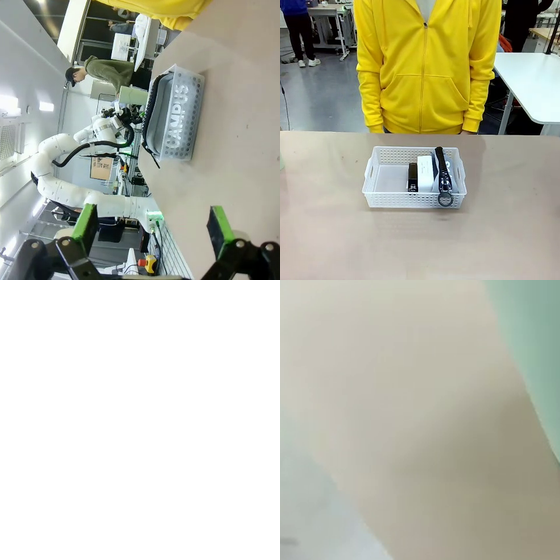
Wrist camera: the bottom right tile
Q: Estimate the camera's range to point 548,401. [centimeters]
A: 12.1 centimeters
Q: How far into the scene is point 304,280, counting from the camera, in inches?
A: 11.3 inches
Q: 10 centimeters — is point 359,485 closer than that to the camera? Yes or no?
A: No
